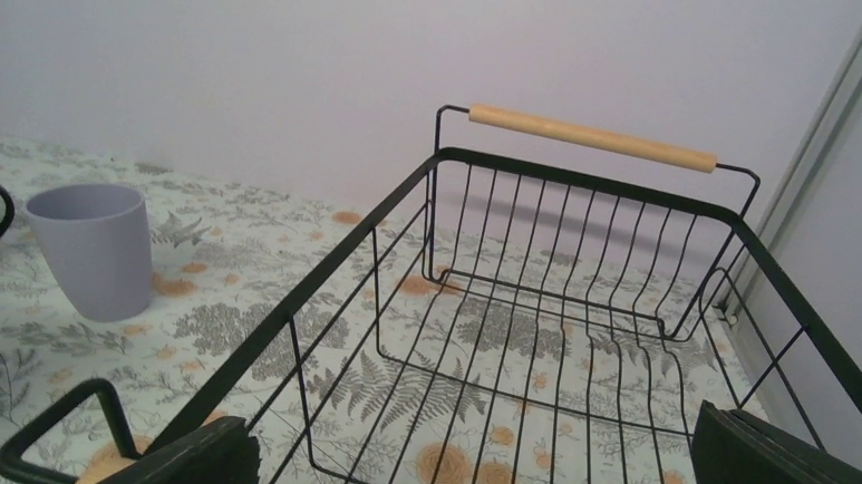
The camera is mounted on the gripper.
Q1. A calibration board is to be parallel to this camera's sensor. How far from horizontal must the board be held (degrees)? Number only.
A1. 62

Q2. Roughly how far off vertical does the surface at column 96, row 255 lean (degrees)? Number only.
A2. 8

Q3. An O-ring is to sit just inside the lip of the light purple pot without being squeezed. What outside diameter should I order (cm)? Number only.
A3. 7.1

